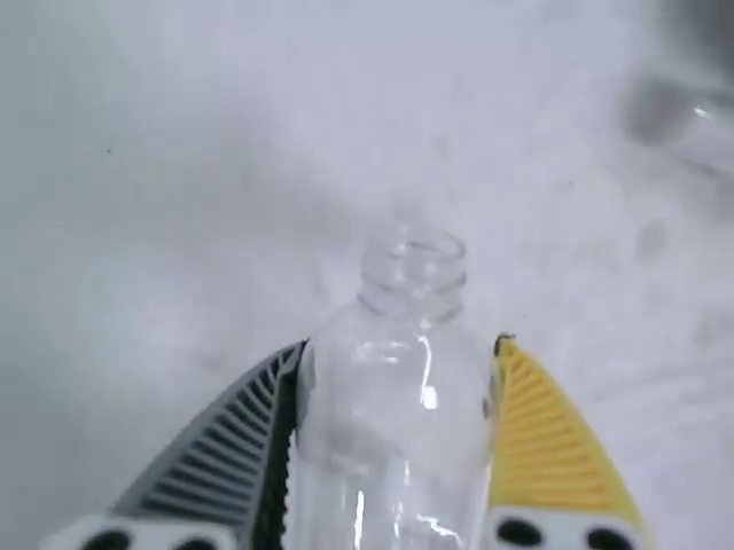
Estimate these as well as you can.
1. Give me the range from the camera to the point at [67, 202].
approx. 18cm
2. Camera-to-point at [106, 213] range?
approx. 18cm
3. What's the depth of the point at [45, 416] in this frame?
approx. 20cm
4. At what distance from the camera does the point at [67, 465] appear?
approx. 21cm
